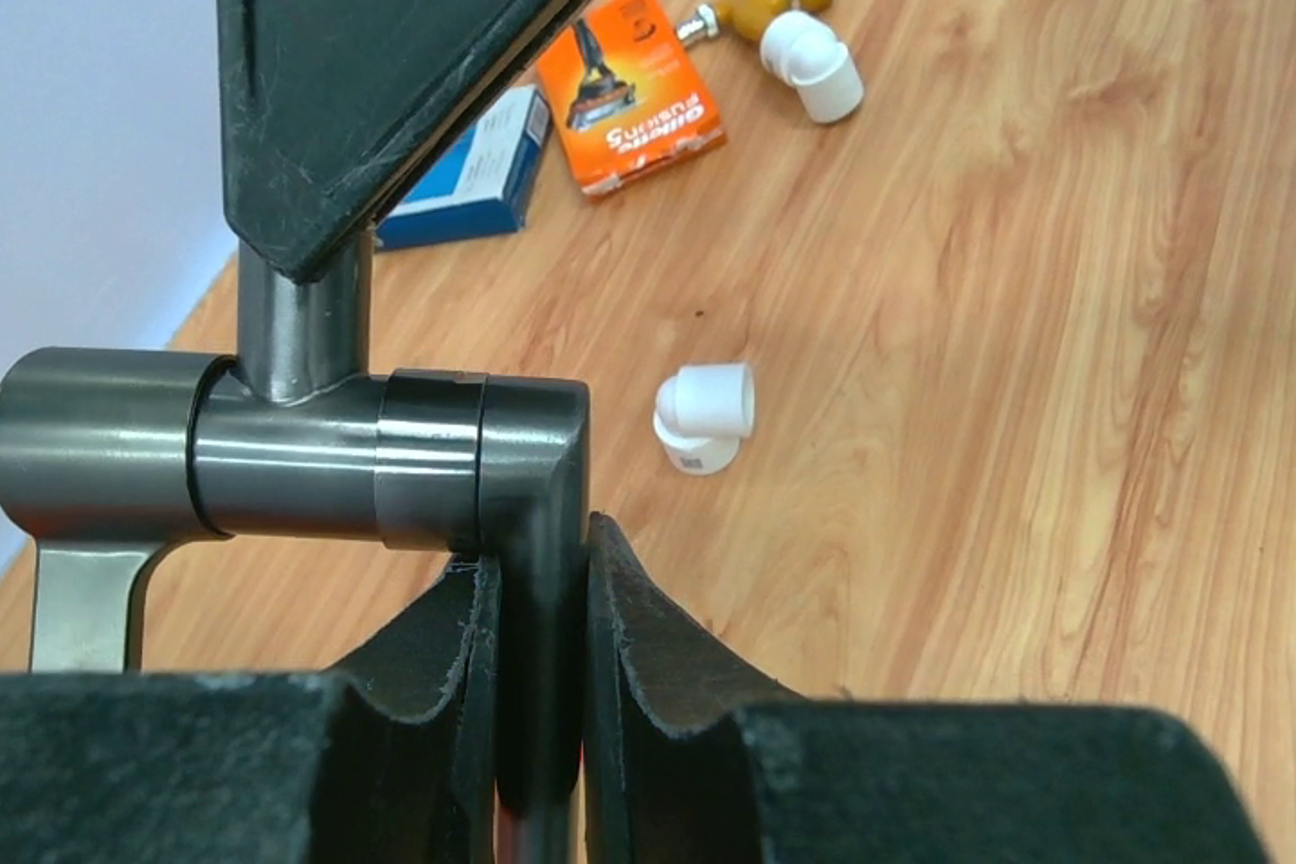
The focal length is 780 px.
the white fitting located at (706, 396), width
I'd put it at 4.4 cm.
Which is the closer of the two, the orange razor box located at (627, 94) or the white fitting located at (706, 396)?
The white fitting is the nearer one.
